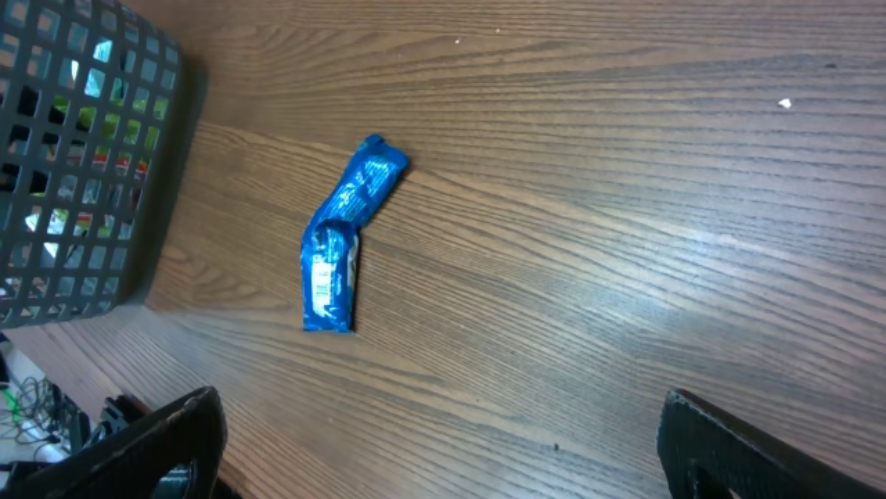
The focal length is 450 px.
Please report the distance between the fingertips and the blue packet at x=377, y=165.
Answer:
317 millimetres
